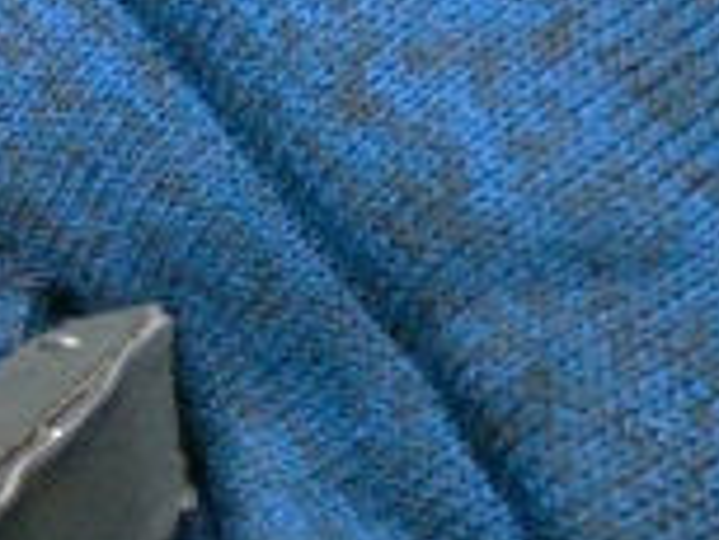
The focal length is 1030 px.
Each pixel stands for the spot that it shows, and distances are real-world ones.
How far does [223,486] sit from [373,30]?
0.043 meters

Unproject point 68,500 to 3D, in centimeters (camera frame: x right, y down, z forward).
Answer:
(-2.0, 1.6, 7.6)

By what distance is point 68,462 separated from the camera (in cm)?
7.6

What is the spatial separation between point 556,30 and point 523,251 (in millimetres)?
20

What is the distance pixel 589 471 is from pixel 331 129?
0.123ft

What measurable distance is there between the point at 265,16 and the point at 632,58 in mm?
33

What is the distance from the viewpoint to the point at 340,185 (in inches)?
3.70

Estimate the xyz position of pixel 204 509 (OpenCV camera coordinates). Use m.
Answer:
(-0.014, 0.022, 0.096)

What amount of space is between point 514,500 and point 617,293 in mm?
20

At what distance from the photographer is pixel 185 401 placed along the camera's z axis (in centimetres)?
9.6

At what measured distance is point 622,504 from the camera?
0.277 feet

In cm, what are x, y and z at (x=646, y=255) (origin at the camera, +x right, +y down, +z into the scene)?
(2.6, -0.1, 8.9)

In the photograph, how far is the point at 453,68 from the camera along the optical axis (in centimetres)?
9.2

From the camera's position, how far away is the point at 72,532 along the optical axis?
0.253 feet

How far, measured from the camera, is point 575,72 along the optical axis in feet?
0.297

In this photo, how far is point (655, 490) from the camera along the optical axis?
3.31 inches

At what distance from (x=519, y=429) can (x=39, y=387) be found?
38 millimetres

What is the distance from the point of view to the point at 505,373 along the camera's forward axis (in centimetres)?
8.9
